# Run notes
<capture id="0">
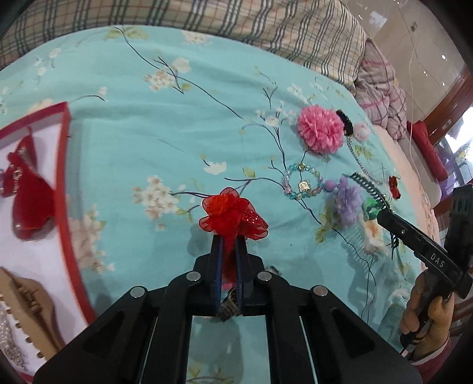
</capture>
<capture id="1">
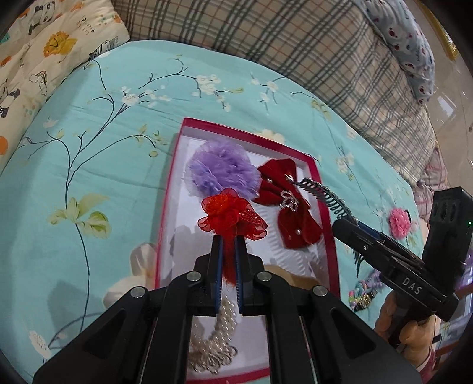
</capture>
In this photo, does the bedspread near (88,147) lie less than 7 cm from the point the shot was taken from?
no
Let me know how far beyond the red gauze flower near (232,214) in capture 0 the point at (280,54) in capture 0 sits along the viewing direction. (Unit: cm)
About 26.3 cm.
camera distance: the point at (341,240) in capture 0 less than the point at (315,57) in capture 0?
yes
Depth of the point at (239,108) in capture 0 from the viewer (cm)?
It's 24.7 cm away.
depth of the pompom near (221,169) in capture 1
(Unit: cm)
19.2 cm, roughly.
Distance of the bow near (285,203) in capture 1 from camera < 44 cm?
yes
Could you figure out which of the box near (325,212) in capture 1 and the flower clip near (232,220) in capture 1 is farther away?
It's the box.
